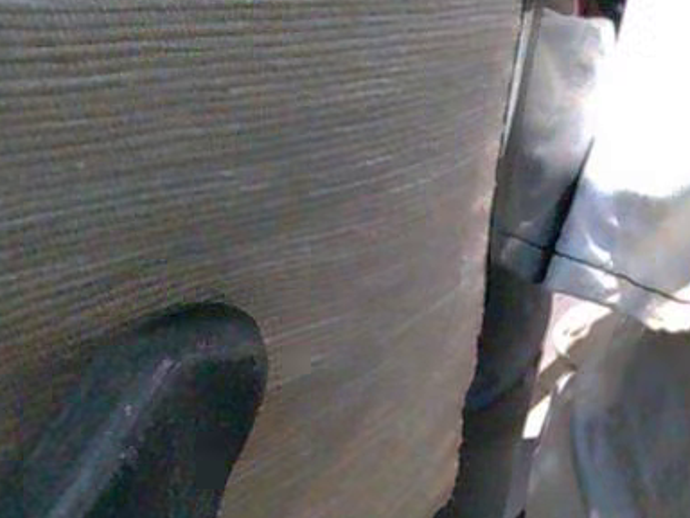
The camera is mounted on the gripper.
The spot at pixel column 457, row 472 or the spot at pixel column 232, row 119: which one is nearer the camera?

The spot at pixel column 232, row 119.

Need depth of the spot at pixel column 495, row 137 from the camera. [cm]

Roughly 15.9 cm.

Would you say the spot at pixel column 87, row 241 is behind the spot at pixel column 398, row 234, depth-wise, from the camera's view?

No.

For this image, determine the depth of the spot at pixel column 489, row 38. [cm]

Roughly 13.6 cm.

